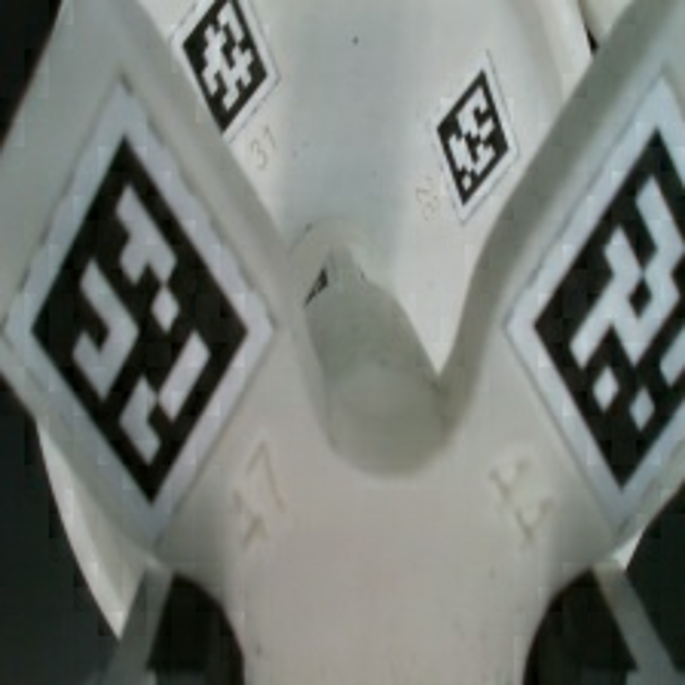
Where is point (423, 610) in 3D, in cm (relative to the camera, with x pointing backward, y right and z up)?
(-7.4, 1.2, -2.3)

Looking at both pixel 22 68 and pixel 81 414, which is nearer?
pixel 81 414

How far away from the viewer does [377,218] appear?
0.580 ft

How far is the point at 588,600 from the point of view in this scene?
0.072 meters

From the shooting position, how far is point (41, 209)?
57 mm

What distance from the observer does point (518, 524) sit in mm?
70

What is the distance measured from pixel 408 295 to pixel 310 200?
1.66 inches

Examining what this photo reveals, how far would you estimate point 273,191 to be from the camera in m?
0.171

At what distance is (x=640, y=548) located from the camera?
218 mm

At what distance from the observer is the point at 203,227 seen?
0.059 m

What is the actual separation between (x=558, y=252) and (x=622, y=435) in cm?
1.8

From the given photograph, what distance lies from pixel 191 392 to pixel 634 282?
2.26 inches

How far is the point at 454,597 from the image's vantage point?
7.3cm

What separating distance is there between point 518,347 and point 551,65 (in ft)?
0.429

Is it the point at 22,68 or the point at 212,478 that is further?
the point at 22,68

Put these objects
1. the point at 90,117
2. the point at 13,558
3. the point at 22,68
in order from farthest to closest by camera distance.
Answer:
1. the point at 13,558
2. the point at 22,68
3. the point at 90,117

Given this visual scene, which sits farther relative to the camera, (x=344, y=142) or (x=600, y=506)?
(x=344, y=142)

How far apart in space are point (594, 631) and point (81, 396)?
0.073 metres

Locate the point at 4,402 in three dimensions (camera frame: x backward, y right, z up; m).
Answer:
(-0.175, -0.124, -0.013)

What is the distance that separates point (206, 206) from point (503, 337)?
0.039 meters

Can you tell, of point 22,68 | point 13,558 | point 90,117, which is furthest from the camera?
point 13,558

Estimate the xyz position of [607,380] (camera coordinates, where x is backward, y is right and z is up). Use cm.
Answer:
(-6.4, 3.4, -0.3)

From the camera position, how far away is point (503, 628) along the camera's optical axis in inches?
2.93
